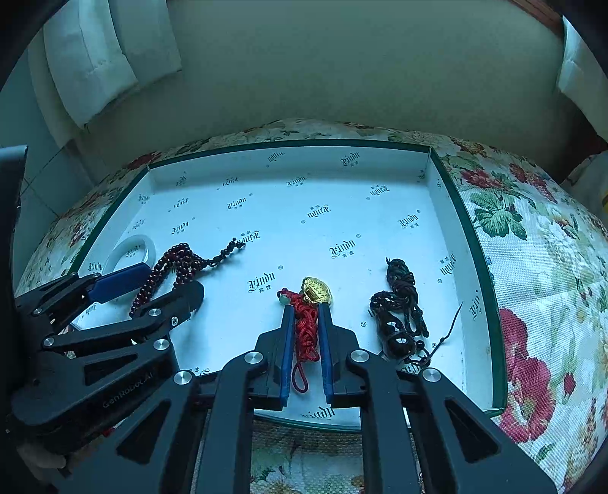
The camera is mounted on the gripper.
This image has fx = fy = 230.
Q: Tell me if the gold pendant near (317, 291) is farther away than the spot at pixel (426, 245).
A: no
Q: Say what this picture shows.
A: Dark gripper jaws reach toward a red cord with a gold ornament in a white tray that also holds a beaded strand, a pale ring and a black corded item.
Q: How far into the scene is the box near (490, 296), counting from the camera?
A: ~0.091 meters
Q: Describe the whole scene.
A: A shallow white tray with a dark green rim and repeated printed lettering sits on a floral cloth. Inside it are a dark beaded strand, a pale ring, a red knotted cord with a gold ornament, and a black corded item with dark beads. Black gripper parts reach in from the bottom and left, and a plain pale surface is behind the tray.
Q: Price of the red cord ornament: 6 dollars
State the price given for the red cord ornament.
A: 6 dollars
Q: How distant is the box near (490, 296) from the dark bead near (399, 308)?
A: ~0.053 meters
